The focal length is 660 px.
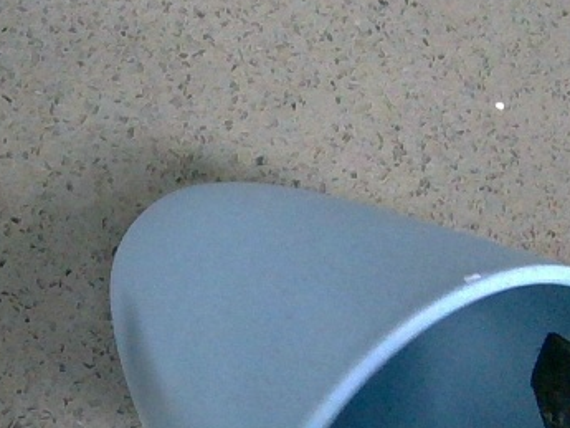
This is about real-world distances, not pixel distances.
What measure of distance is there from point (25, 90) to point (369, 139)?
11.5 centimetres

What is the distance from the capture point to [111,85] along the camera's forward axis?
19.0 cm

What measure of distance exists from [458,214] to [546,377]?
0.148 m

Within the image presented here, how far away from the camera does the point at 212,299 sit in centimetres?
11.1

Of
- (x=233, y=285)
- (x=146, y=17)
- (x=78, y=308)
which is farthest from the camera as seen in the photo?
(x=146, y=17)

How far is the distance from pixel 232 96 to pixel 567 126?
0.149 meters

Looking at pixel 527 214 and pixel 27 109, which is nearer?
pixel 27 109

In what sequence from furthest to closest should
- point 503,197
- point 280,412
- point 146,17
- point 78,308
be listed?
point 503,197 > point 146,17 > point 78,308 > point 280,412

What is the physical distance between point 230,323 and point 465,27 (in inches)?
7.82

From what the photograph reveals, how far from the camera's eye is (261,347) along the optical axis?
0.093 meters

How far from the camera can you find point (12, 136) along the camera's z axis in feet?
0.572

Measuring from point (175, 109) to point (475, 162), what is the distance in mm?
118

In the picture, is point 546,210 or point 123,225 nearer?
point 123,225

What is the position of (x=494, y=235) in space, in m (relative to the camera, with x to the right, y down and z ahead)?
(0.076, 0.008, 0.255)

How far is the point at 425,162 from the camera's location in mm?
244

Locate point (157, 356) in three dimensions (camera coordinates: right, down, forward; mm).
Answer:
(-23, 25, 115)

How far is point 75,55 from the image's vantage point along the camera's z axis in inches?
7.33

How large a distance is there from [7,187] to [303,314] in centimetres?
11.2

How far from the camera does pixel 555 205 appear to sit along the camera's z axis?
0.274 meters

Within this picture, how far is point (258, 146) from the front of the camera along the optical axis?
0.211 m

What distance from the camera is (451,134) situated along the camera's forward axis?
252mm

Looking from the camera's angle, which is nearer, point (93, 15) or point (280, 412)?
point (280, 412)

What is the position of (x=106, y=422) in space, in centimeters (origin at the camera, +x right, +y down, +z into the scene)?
(-5.0, 5.8, 17.7)
